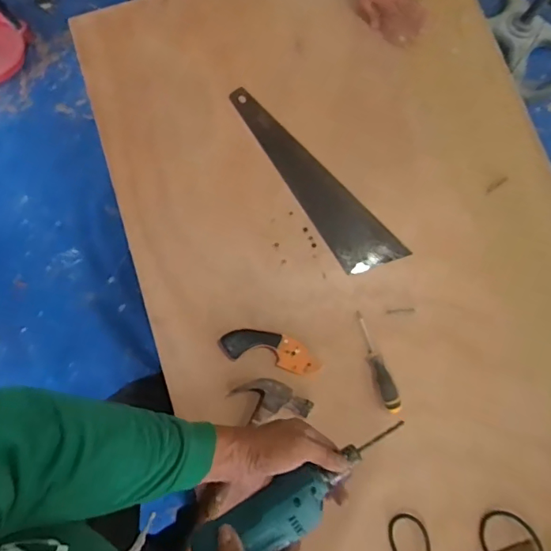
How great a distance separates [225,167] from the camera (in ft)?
2.862

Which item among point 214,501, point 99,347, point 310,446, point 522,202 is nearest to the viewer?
point 310,446

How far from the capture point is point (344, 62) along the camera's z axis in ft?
3.078

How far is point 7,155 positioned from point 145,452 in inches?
57.04

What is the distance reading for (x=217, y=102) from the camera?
89.7cm

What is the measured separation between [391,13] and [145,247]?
0.631 m

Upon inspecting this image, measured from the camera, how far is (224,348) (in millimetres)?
830

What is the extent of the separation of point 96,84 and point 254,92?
0.970 ft

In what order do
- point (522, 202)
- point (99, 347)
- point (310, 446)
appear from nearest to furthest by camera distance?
point (310, 446) → point (522, 202) → point (99, 347)

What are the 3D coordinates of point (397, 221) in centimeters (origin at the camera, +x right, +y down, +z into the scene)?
(22.6, -10.1, 89.2)

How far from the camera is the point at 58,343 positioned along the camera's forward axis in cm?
148.6

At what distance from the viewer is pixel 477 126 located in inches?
33.52

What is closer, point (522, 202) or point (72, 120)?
point (522, 202)

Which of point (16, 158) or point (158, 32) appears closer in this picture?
point (158, 32)

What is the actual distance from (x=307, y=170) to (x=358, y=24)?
321mm

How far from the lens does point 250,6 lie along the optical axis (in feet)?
3.007

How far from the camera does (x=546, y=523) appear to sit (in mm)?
861

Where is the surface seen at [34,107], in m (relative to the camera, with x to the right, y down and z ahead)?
(-0.814, -0.567, 1.590)

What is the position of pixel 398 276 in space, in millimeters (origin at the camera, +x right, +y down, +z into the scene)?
(213, 0, 844)

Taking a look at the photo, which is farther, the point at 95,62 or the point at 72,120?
the point at 72,120

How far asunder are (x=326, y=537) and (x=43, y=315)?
1090mm

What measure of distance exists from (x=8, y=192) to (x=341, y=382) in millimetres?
1283

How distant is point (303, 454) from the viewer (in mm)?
547
